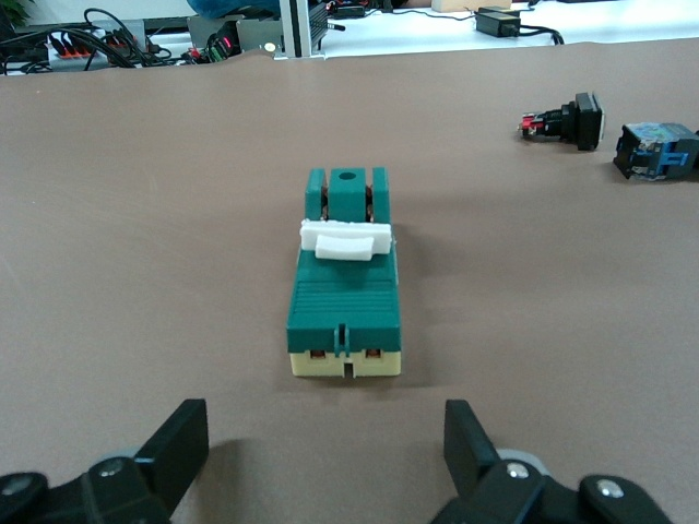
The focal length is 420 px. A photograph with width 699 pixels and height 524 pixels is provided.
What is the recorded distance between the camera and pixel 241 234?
0.263 metres

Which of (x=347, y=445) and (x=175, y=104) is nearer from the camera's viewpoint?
(x=347, y=445)

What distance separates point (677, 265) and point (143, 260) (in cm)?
29.4

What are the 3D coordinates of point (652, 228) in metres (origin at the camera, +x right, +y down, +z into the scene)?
(0.178, -0.023, 0.250)

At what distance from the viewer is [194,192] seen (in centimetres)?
31.2

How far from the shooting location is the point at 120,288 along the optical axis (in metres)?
0.224

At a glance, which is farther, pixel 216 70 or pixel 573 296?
pixel 216 70

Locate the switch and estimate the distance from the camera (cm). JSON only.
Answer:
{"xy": [343, 294], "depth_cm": 16.9}

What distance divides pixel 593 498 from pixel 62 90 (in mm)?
726

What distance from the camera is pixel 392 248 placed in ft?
0.628

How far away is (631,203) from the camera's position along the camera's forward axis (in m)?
0.274

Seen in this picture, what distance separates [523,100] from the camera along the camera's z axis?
0.454 meters

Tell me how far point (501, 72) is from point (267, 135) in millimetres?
343

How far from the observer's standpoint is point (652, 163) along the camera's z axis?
0.958 feet

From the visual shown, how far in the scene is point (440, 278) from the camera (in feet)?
0.723

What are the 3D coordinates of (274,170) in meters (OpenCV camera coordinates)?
(-0.062, -0.076, 0.336)

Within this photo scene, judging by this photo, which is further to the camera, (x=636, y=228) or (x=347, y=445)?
(x=636, y=228)

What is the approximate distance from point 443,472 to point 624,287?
0.454 feet
